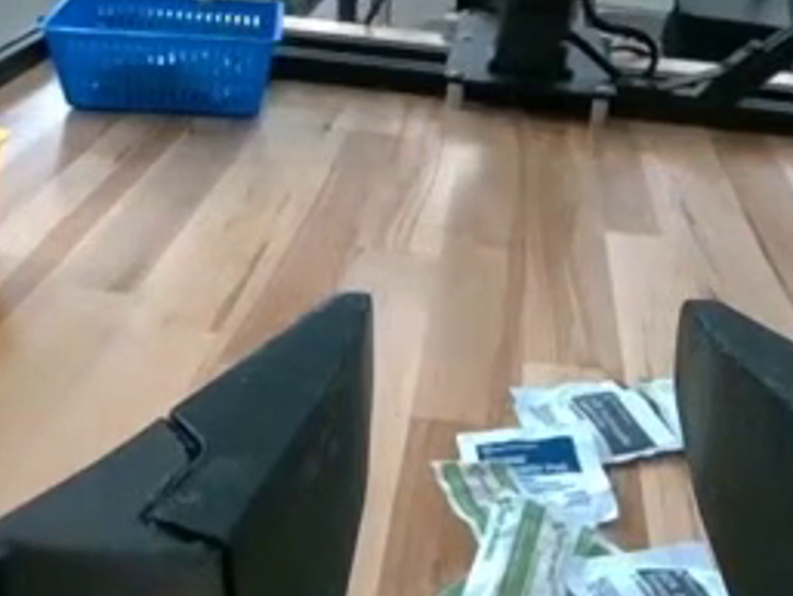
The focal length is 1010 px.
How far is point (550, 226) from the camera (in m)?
0.571
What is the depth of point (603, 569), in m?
0.321
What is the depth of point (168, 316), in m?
0.448
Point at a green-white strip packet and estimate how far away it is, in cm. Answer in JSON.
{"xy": [516, 582], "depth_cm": 31.1}
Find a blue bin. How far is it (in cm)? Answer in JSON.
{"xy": [168, 54], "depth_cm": 65.9}
